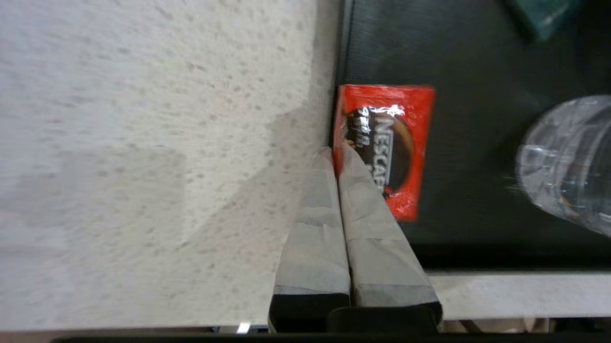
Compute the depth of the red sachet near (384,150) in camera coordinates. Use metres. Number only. 0.160
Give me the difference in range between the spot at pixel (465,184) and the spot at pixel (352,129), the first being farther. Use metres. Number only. 0.029
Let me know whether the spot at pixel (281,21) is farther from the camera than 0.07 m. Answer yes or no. Yes
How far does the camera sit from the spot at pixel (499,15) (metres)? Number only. 0.162
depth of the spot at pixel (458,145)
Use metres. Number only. 0.179
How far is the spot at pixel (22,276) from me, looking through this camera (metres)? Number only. 0.161
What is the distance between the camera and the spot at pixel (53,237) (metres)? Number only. 0.159
